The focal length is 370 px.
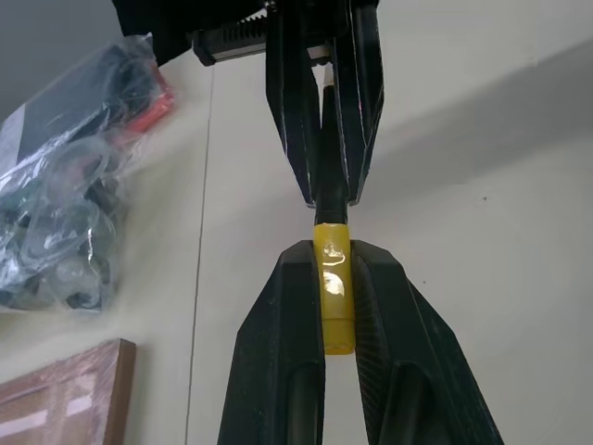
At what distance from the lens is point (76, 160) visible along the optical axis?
1.123 ft

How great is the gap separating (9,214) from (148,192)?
0.397ft

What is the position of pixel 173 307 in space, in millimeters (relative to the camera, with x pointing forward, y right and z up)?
(275, -95, -64)

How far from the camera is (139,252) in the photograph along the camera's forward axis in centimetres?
32.9

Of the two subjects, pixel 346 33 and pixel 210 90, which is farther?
pixel 210 90

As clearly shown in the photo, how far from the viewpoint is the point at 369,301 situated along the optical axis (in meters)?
0.07

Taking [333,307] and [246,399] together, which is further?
[333,307]

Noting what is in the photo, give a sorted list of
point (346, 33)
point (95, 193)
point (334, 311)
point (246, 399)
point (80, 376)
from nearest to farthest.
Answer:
point (246, 399) < point (334, 311) < point (346, 33) < point (80, 376) < point (95, 193)

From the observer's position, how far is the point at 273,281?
0.257 feet

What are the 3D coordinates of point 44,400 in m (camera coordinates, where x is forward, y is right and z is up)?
(0.258, -0.183, -0.128)

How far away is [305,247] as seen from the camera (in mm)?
91

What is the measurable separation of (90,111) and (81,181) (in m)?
0.15

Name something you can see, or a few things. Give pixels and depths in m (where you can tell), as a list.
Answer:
- table [482,250]
- cap [334,287]: 0.089 m
- marker [330,163]: 0.112 m

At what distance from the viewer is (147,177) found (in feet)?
1.30

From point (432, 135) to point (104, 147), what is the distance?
29.5 cm

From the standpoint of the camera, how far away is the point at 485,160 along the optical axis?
23.5 centimetres

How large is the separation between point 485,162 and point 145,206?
0.31 metres

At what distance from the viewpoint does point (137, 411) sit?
23.5cm
